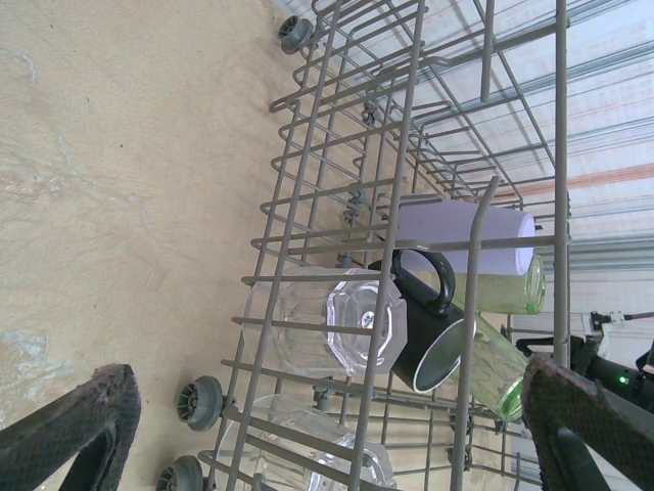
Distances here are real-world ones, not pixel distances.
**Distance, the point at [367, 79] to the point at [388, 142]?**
Around 8.1 centimetres, point to point.

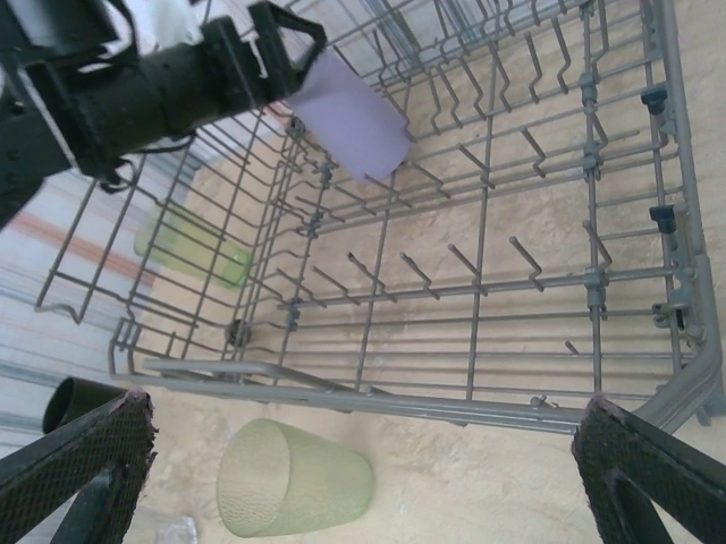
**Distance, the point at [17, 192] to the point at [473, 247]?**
Around 35.4 centimetres, point to point.

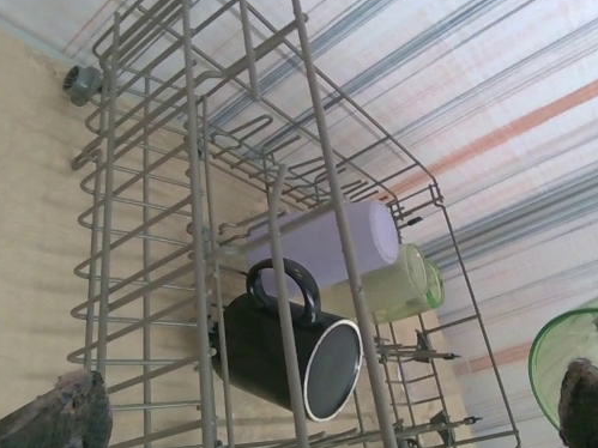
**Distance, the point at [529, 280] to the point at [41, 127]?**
Around 88.4 centimetres, point to point.

